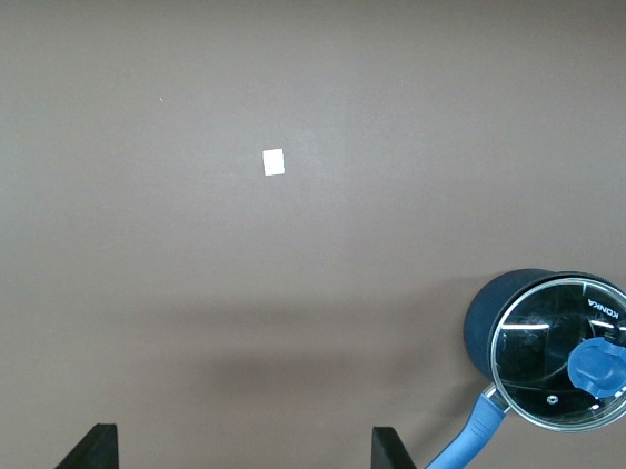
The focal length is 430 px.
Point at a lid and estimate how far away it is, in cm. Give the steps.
Position in the image: (570, 310)
Endpoints: (558, 278), (558, 429)
Apparent size = 429 - 278 = 151 px
True size ≈ 16.3 cm
Depth = focal length * true size / apparent size = 430 * 16.3 / 151 = 46.4 cm
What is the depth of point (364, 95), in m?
0.523
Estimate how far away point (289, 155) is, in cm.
53.4
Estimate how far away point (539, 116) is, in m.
0.520
